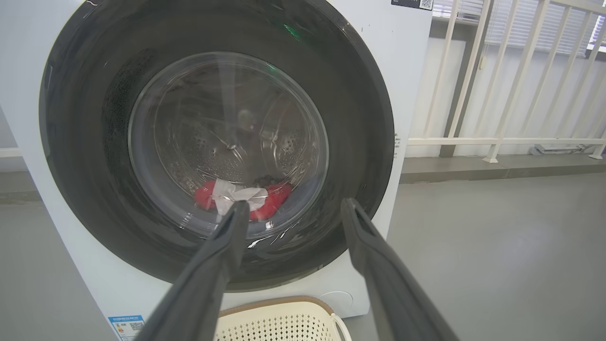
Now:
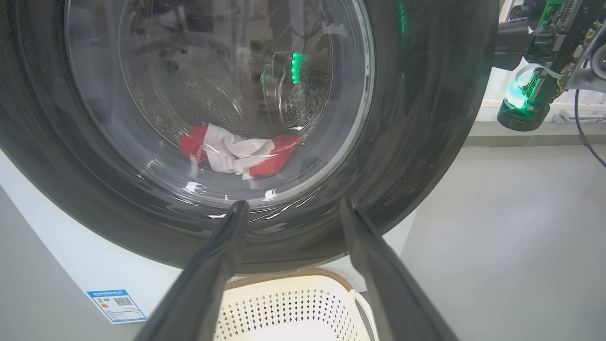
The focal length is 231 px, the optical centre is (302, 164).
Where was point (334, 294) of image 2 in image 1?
[318, 318]
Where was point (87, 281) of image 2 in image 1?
[110, 307]
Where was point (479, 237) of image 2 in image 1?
[454, 266]
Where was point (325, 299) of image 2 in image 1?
[312, 323]
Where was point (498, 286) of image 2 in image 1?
[469, 312]
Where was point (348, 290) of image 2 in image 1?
[330, 313]
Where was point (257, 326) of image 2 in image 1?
out of view
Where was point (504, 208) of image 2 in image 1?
[478, 239]
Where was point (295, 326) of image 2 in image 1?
out of view
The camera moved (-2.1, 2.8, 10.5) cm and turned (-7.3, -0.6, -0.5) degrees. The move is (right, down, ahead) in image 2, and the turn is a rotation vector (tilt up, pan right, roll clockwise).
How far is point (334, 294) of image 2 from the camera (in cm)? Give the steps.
Match in image 1: (318, 318)
Lens distortion: small
Corrected for the turn = (318, 318) rotated by (7.3, 0.6, 0.5) degrees = (318, 279)
Parallax in x = 318 - 334 = -16 px
Pixels from centre = 318 - 302 = 16 px
Depth = (focal length * move right - pixels from centre * move ahead) / parallax = (231 * (-2.1) - 16 * 10.5) / (-16) = (-485.1 - 168) / (-16) = -653.1 / (-16) = 40.8 cm
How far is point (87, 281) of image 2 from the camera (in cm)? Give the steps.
Match in image 1: (110, 307)
Lens distortion: too large to triangulate
Depth ~ 35.0 cm
